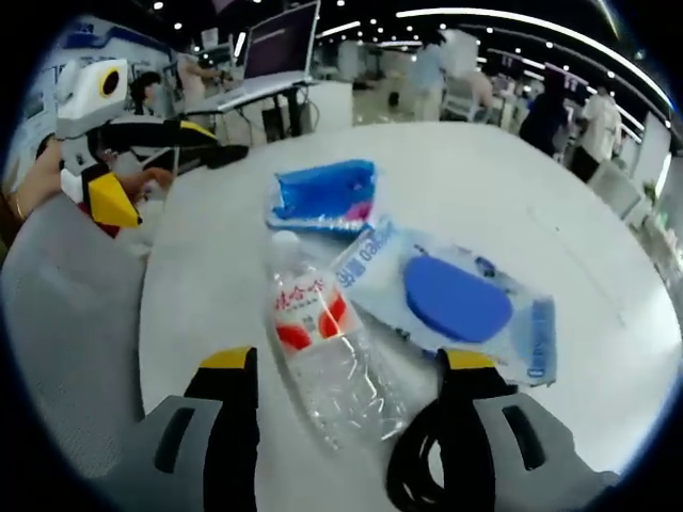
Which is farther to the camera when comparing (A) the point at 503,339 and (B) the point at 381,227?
(B) the point at 381,227

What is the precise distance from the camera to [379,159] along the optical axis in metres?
0.39

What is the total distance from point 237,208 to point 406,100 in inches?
182.52

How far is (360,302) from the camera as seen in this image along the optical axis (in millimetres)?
184

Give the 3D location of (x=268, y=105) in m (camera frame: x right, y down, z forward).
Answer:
(-0.596, -1.123, 1.400)

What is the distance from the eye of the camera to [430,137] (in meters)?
0.51

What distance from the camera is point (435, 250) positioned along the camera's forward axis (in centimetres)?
22.5

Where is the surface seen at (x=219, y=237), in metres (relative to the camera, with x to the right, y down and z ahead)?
(-0.159, -0.018, 0.253)

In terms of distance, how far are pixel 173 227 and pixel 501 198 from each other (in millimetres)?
532

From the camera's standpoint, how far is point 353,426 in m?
0.12

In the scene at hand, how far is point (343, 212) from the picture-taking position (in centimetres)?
24.7

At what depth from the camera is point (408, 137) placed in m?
0.50

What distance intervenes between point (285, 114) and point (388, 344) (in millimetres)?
1859

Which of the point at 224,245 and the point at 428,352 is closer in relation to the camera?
the point at 428,352

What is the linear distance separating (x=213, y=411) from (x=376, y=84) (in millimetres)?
5352

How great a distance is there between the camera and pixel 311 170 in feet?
0.85

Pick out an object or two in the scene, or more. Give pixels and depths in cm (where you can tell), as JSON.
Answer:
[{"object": "white tabletop", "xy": [598, 245]}, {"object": "clear bottle", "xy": [320, 341]}, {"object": "blue packet", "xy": [320, 197], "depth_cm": 26.9}, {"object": "wipes pack", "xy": [454, 299], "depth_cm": 17.4}]

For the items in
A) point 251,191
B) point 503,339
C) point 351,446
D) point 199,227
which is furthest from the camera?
point 251,191
